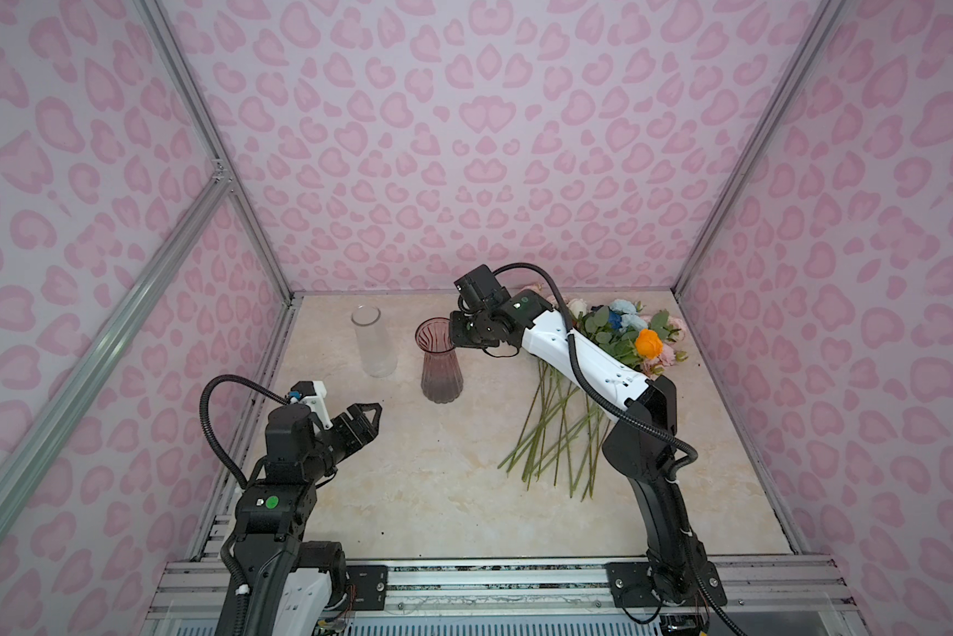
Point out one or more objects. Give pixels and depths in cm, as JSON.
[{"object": "aluminium frame post", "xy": [714, 227], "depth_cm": 106.6}, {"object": "aluminium diagonal frame bar", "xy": [51, 416], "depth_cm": 54.1}, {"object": "tall clear ribbed glass vase", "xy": [365, 315], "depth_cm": 92.1}, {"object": "aluminium frame corner post", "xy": [187, 89], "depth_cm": 80.7}]
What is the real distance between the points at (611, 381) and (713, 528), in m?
0.515
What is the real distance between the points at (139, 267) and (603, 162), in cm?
98.0
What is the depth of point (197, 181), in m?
0.878
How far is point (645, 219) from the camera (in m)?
1.086
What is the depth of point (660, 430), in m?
0.565
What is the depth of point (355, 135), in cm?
92.0
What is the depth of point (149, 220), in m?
0.749
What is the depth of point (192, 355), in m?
0.867
